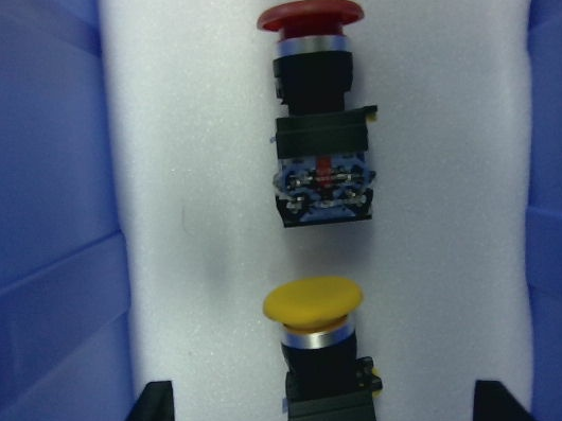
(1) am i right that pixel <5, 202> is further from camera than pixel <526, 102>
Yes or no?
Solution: No
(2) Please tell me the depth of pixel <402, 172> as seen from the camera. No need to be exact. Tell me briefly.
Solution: Around 8 in.
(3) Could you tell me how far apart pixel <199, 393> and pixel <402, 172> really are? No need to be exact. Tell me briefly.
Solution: Around 5 in, point to point.
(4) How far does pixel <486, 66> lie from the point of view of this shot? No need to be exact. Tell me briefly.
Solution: Around 8 in.
